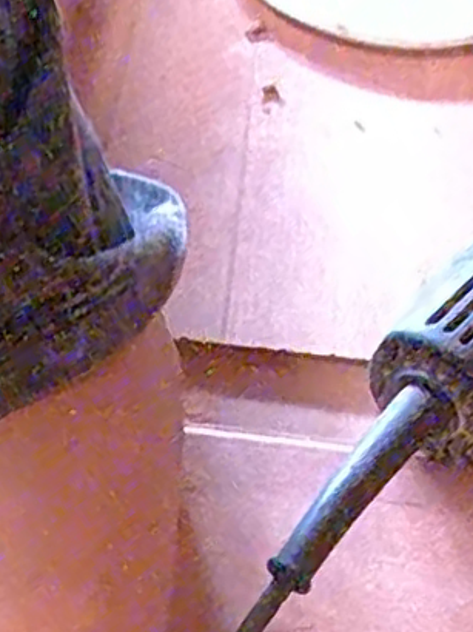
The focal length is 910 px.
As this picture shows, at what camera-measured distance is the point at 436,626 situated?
0.27 m

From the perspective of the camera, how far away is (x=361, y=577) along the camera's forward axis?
27.9 cm

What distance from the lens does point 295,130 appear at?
41.1cm

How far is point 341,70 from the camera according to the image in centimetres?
43.8

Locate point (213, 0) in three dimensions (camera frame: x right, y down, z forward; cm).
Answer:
(-1.2, -15.6, 47.2)

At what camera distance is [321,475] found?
29.7 cm

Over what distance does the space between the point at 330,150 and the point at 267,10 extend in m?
0.10

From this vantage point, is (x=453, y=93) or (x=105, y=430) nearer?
(x=105, y=430)

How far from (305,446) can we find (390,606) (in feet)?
0.20

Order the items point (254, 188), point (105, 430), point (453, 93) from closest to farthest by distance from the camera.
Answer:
point (105, 430)
point (254, 188)
point (453, 93)

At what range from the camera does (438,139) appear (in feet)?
1.38

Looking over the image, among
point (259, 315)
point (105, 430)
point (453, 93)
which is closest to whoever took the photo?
point (105, 430)

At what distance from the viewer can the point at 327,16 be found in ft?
1.50

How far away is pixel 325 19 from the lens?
17.98 inches

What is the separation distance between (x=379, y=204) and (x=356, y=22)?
0.12 m

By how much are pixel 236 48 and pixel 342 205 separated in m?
0.11

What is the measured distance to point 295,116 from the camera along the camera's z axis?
41.7 centimetres

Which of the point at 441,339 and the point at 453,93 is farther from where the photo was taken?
the point at 453,93

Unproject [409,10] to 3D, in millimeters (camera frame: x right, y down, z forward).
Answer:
(87, -153, 476)

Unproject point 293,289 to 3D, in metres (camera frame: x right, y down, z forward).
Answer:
(0.022, -0.010, 0.358)

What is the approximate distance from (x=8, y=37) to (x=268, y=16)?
246 mm

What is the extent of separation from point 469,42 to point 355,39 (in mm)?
60

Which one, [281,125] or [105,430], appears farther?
[281,125]
